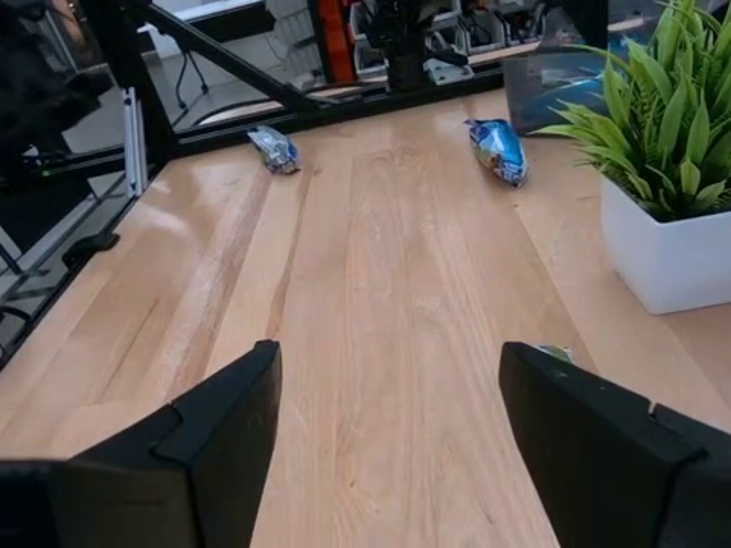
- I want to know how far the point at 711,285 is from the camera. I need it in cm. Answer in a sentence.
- From where the picture was taken, the point at 711,285 is about 26.9cm away.
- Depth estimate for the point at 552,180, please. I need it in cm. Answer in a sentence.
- In camera coordinates, the point at 552,180 has a depth of 43.5cm.
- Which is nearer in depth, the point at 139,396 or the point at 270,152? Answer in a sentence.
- Between the point at 139,396 and the point at 270,152, the one that comes first in depth is the point at 139,396.
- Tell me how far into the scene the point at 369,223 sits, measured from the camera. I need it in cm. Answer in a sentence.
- Measured from the camera, the point at 369,223 is 44.0cm away.
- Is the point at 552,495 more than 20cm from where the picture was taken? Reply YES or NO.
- NO
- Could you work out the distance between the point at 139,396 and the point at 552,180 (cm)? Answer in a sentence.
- The point at 139,396 and the point at 552,180 sit about 36.9cm from each other.
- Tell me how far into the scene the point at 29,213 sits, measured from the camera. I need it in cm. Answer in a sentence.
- From the viewpoint of this photo, the point at 29,213 is 259.6cm away.
